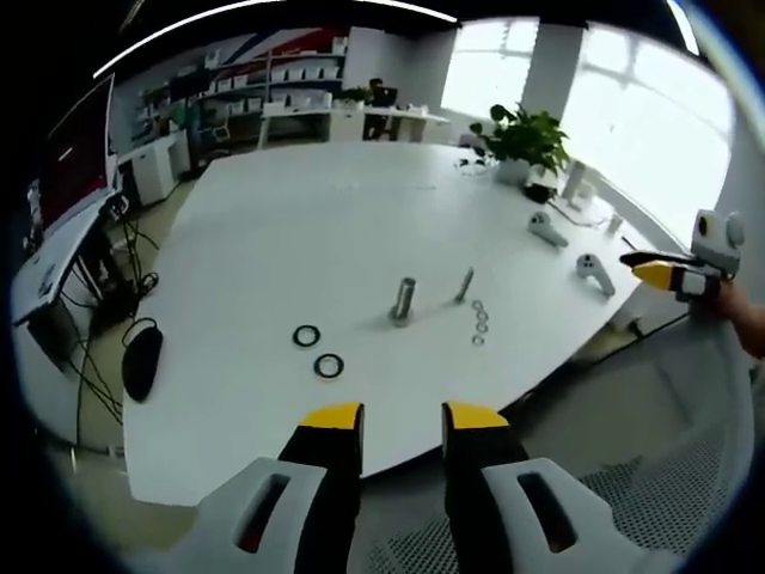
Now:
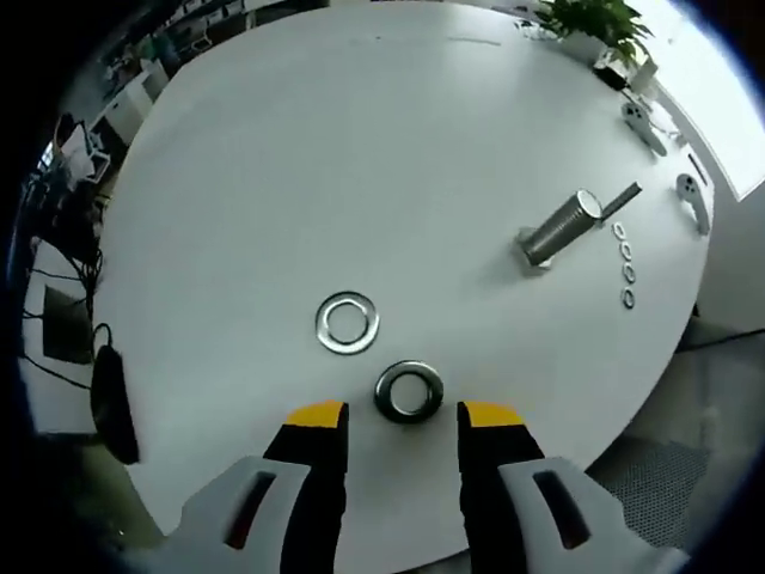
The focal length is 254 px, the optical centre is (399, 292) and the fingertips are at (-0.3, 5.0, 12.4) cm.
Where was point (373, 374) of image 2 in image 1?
[318, 366]
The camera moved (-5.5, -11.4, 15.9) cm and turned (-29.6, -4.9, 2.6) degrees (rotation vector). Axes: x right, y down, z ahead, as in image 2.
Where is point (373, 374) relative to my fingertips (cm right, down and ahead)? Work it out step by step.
Match in image 1: (318, 366)
Lens distortion: small
With the camera's turn undone = (318, 366) rotated by (29.6, 4.9, -2.6) degrees = (343, 235)
Parallax in y = 235 - 374 = -139 px
Pixels from centre = 235 - 292 = -57 px
Depth = (focal length * move down - pixels from centre * move ahead) / parallax = (254 * (-11.4) - (-57) * 15.9) / (-139) = (-2895.6 - (-906.3)) / (-139) = -1989.3 / (-139) = 14.3 cm
Right of the camera ~ -1.5 cm
Down from the camera ~ 4.8 cm
Offset = (right, down, depth) - fingertips = (-1.5, 4.8, 14.3) - (-0.3, 5.0, 12.4) = (-1.2, -0.2, 1.9) cm
Would the fingertips close on that exact spot? no
